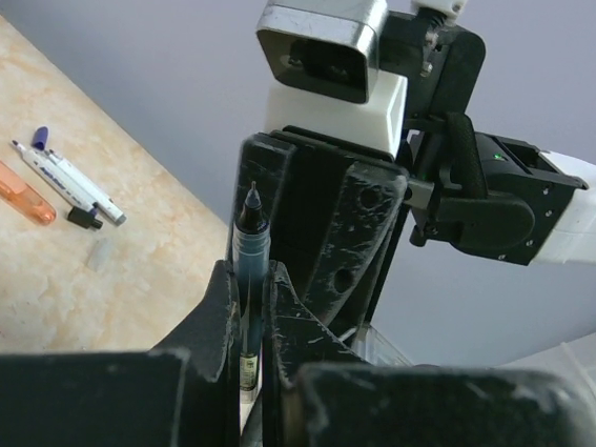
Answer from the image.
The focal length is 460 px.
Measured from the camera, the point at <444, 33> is 22.2 centimeters away.
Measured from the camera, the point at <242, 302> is 10.6 centimeters away.
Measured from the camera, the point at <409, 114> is 24.3 centimeters away.
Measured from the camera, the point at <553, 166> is 28.5 centimeters away.
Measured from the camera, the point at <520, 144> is 30.8 centimeters away.
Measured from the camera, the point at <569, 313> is 71.6 centimeters away.
